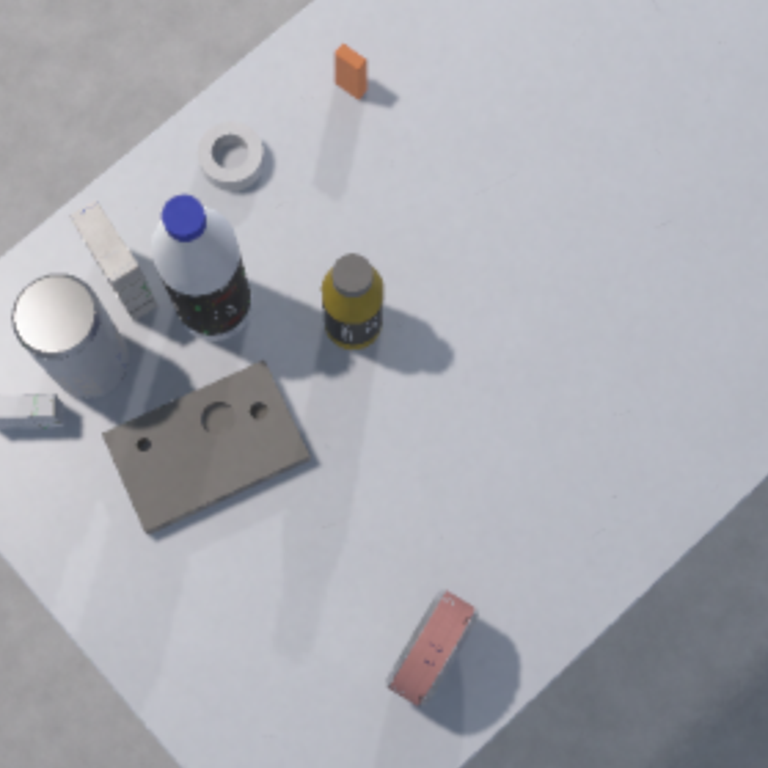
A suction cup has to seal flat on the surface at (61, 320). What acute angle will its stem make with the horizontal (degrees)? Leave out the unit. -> 90
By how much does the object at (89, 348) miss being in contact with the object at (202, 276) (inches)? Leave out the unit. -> 2
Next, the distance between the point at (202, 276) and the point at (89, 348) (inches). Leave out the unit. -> 4
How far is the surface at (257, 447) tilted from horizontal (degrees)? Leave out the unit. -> 0
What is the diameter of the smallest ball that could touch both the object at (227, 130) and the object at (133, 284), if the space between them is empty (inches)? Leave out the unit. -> 4
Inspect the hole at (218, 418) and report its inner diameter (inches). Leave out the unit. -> 1
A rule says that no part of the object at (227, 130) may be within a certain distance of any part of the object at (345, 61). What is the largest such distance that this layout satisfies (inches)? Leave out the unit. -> 3
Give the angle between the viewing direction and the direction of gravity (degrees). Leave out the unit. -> 15
